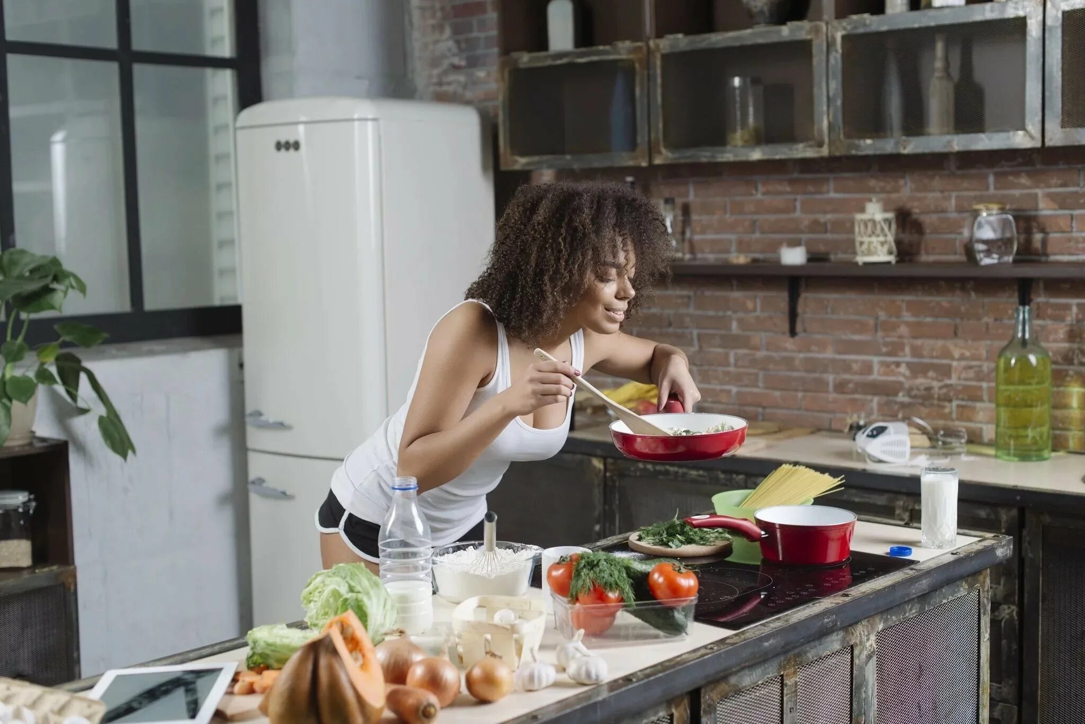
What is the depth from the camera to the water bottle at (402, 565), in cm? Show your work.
Edges: (404, 476), (406, 634)
Actual size across the view ≈ 26.6 cm
Apparent size = sqrt((406 - 404)^2 + (634 - 476)^2) = 158 px
Focal length ≈ 1280 px
Depth = focal length * actual size / apparent size = 1280 * 26.6 / 158 = 215.5 cm
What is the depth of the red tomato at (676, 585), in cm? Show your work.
Edges: (647, 582), (698, 582)
Actual size across the view ≈ 8.1 cm
Apparent size = 698 - 647 = 51 px
Depth = focal length * actual size / apparent size = 1280 * 8.1 / 51 = 203.3 cm
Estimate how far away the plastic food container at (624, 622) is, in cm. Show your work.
Edges: (554, 618), (693, 622)
Actual size across the view ≈ 21.5 cm
Apparent size = sqrt((693 - 554)^2 + (622 - 618)^2) = 139 px
Depth = focal length * actual size / apparent size = 1280 * 21.5 / 139 = 198.0 cm
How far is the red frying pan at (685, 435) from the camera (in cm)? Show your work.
Edges: (612, 437), (746, 437)
Actual size across the view ≈ 26.1 cm
Apparent size = 746 - 612 = 134 px
Depth = focal length * actual size / apparent size = 1280 * 26.1 / 134 = 249.3 cm
